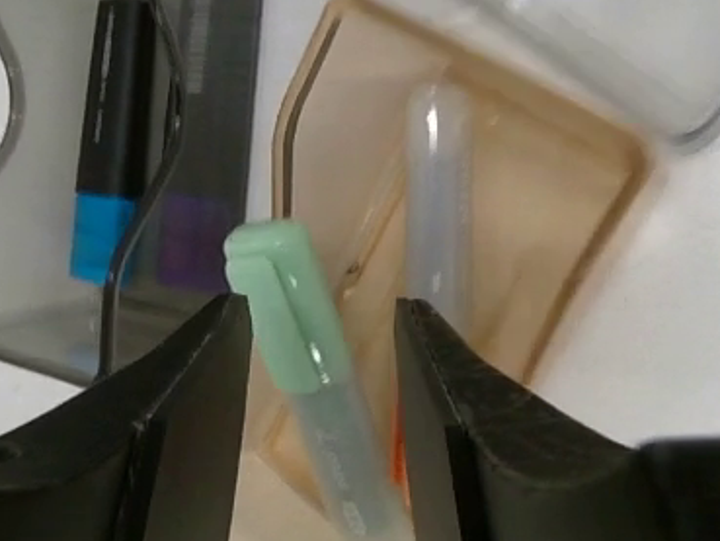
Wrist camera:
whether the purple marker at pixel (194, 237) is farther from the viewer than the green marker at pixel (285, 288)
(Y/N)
Y.
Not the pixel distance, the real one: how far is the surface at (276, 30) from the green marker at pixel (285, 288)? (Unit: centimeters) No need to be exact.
11 cm.
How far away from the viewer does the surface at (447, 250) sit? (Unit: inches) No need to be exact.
8 in.
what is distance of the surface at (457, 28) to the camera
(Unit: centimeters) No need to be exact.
22 cm.
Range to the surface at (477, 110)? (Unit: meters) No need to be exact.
0.22 m.
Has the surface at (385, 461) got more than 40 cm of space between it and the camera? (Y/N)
N.
